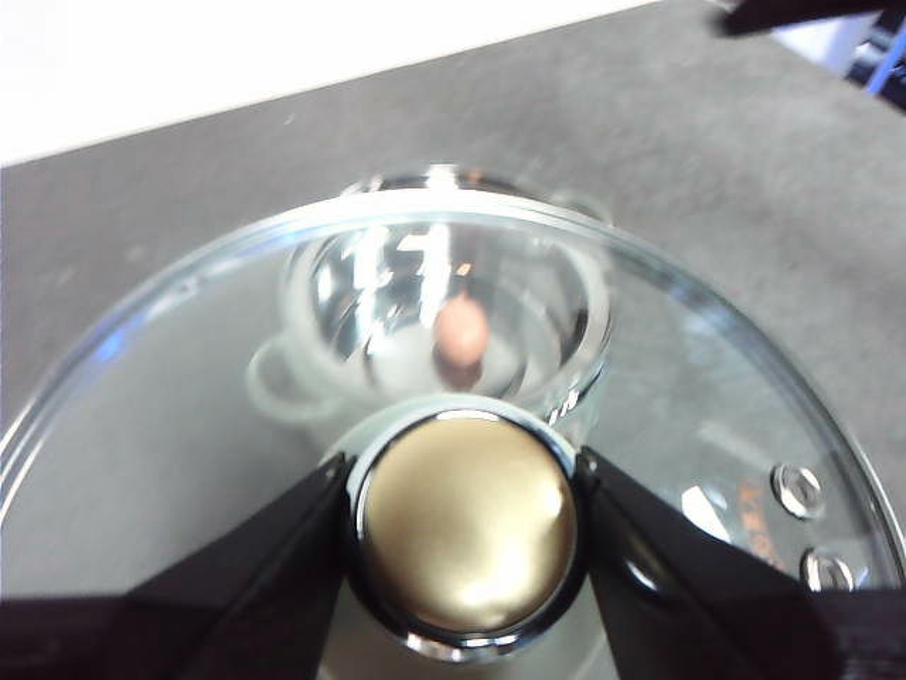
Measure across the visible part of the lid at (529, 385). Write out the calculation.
Physical size ≈ 22.9 cm
Opposite edges: (41, 391), (806, 383)
Size in the image = √((806 − 41)² + (391 − 383)²) = 765 px
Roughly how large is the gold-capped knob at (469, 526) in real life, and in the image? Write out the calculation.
Physical size ≈ 3.6 cm
Opposite edges: (469, 414), (469, 632)
Size in the image = 632 − 414 = 218 px
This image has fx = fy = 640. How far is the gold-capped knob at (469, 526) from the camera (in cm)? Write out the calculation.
Distance from the camera = focal length × physical size ÷ size in the image = 640 × 3.6 ÷ 218 = 10.6 cm
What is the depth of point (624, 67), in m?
0.906
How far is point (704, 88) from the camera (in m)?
0.884
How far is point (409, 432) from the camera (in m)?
0.113
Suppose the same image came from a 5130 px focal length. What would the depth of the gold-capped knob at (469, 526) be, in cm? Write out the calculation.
Distance from the camera = focal length × physical size ÷ size in the image = 5130 × 3.6 ÷ 218 = 84.7 cm
